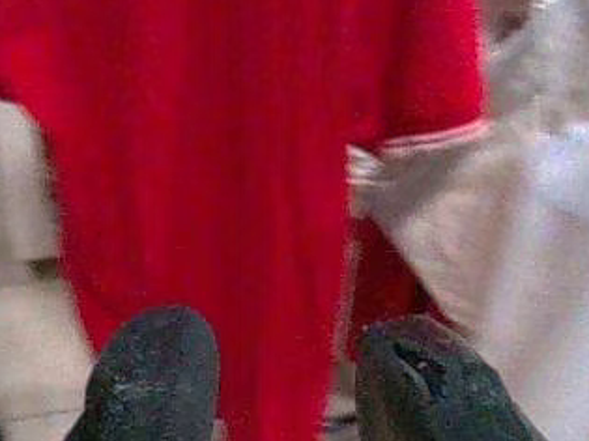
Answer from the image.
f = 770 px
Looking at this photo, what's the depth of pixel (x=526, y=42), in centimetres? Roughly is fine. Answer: 56 centimetres
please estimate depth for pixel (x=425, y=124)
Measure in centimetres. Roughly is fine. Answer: 48 centimetres
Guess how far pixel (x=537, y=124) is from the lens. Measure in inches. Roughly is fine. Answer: 25 inches
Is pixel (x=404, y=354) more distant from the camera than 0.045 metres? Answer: yes
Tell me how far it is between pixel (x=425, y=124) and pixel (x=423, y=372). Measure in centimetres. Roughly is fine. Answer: 42 centimetres
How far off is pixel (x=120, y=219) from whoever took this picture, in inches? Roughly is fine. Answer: 26 inches
